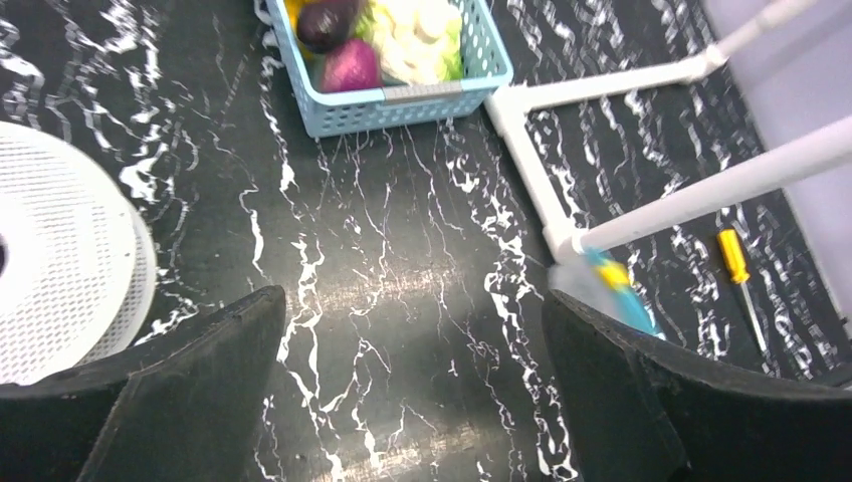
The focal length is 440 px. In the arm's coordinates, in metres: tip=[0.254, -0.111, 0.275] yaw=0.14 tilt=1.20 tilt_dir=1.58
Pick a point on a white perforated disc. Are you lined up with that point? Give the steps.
White perforated disc: at (66, 226)
Spot straight below the gripper: (321, 349)
Offset right in the image ≈ -0.185 m
Offset up in the image ≈ 0.072 m
Image right, in the arm's axes = (cos(yaw), sin(yaw)) = (cos(0.14), sin(0.14)) = (0.990, 0.140)
Image up, in the arm's axes = (-sin(yaw), cos(yaw)) = (-0.140, 0.990)
Move = offset right · image right + offset up · image up = -0.185 · (0.990, 0.140) + 0.072 · (-0.140, 0.990) = (-0.193, 0.045) m
New position = tip + move = (0.254, -0.111) + (-0.193, 0.045) = (0.061, -0.066) m
Distance to move = √((-0.193)² + 0.045²) = 0.198 m
Lined up (within 0.02 m)? 0.198 ≥ 0.02, so no
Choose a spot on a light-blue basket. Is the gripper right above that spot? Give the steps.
Light-blue basket: at (451, 94)
Spot straight below the gripper: (321, 349)
Offset right in the image ≈ 0.095 m
Offset up in the image ≈ 0.229 m
Image right, in the arm's axes = (cos(yaw), sin(yaw)) = (cos(0.14), sin(0.14)) = (0.990, 0.140)
Image up, in the arm's axes = (-sin(yaw), cos(yaw)) = (-0.140, 0.990)
Move = offset right · image right + offset up · image up = 0.095 · (0.990, 0.140) + 0.229 · (-0.140, 0.990) = (0.062, 0.240) m
New position = tip + move = (0.254, -0.111) + (0.062, 0.240) = (0.316, 0.129) m
Distance to move = √(0.062² + 0.240²) = 0.248 m
Lined up (within 0.02 m)? 0.248 ≥ 0.02, so no
